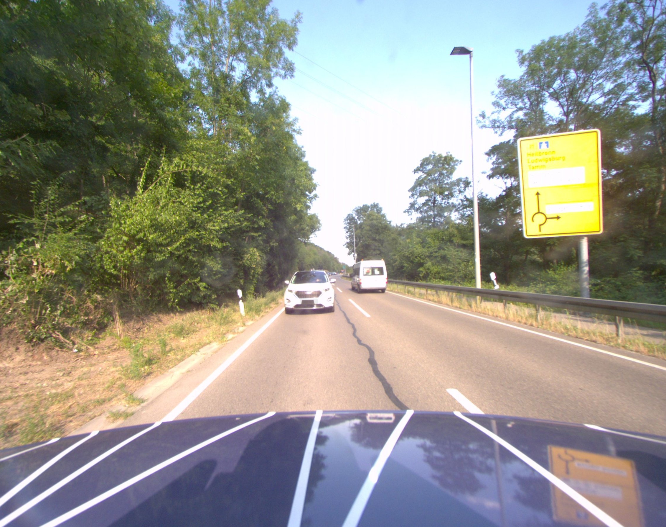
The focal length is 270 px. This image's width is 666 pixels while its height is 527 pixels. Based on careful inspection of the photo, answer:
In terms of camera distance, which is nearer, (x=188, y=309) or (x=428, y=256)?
(x=188, y=309)

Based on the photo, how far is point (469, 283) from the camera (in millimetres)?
21173

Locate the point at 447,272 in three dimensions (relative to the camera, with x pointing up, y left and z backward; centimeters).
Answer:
(-82, -999, -2421)

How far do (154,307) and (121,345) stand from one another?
2.01 m

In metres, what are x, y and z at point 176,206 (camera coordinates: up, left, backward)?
(1.47, 4.11, -6.90)

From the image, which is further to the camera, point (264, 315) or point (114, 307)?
point (264, 315)

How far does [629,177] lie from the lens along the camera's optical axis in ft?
56.6

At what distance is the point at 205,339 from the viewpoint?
6.41m

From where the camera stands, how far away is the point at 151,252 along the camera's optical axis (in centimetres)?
666

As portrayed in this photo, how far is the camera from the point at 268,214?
17909 mm

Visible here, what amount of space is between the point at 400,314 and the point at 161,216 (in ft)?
27.3

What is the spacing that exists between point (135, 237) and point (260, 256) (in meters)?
10.0

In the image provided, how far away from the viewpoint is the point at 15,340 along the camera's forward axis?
413 centimetres

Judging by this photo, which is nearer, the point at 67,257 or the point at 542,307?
the point at 67,257

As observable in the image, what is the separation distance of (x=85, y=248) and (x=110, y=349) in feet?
7.77

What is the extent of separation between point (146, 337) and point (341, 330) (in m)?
5.04

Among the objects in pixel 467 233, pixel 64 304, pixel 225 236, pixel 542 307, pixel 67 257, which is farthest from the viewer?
pixel 467 233

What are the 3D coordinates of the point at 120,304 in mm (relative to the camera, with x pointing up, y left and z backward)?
(-1002, 5206, -6222)

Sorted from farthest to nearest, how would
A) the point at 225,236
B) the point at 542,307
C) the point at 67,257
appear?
the point at 225,236 > the point at 542,307 > the point at 67,257

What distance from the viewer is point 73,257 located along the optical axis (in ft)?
16.5

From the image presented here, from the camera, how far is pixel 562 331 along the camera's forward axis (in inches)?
267

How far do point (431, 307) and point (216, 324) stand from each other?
8.81 metres

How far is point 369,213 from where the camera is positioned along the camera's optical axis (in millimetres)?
65022
